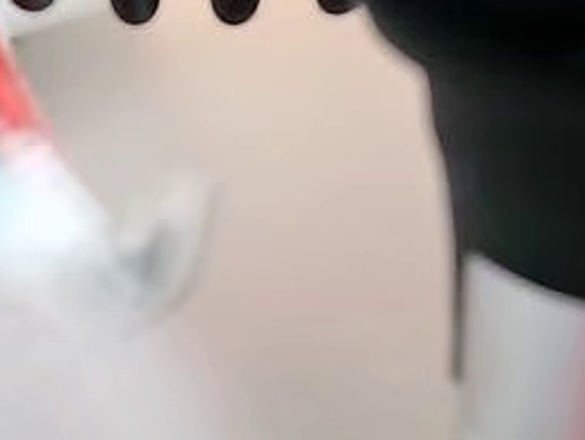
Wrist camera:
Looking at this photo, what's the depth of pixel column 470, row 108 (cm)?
Approx. 6.5 centimeters.
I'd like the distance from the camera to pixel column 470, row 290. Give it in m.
Approx. 0.079 meters.
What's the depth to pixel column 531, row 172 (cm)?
Approx. 6.5 centimeters.
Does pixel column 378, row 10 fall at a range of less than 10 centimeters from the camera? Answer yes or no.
Yes.
